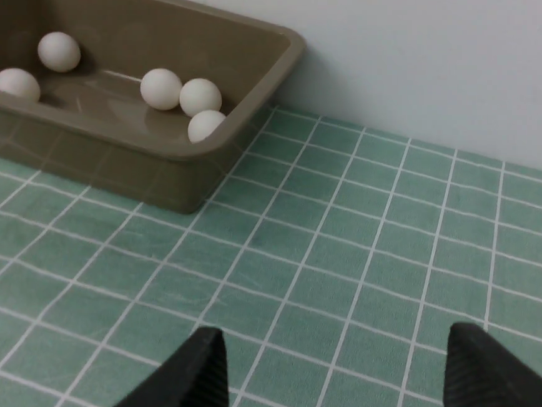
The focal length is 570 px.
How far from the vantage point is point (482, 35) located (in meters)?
0.49

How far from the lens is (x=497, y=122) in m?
0.54

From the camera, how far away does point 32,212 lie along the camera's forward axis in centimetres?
45.5

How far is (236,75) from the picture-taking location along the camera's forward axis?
0.57 meters

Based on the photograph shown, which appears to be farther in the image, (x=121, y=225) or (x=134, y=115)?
(x=134, y=115)

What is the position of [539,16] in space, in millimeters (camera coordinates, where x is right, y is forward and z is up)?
(222, 460, 155)

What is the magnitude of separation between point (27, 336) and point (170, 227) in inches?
5.06

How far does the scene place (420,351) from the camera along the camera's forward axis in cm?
38.0

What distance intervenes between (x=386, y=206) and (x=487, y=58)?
16.1 centimetres

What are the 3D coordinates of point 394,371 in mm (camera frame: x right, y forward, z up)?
(82, 366, -111)

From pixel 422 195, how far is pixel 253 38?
0.22 meters

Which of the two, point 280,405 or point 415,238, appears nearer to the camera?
point 280,405

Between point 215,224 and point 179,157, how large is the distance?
86 mm

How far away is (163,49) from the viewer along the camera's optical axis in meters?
0.59

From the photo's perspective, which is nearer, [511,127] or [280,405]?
[280,405]

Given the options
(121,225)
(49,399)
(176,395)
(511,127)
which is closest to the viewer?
(176,395)

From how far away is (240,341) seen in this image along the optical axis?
1.235 ft

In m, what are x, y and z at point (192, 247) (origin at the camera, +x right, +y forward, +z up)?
(-0.060, 0.438, -0.034)

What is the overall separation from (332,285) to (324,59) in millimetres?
245

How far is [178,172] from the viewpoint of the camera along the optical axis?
1.374ft

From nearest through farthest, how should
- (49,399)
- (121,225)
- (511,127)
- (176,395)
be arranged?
1. (176,395)
2. (49,399)
3. (121,225)
4. (511,127)

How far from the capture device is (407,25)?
1.660ft

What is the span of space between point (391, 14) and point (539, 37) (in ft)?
0.42
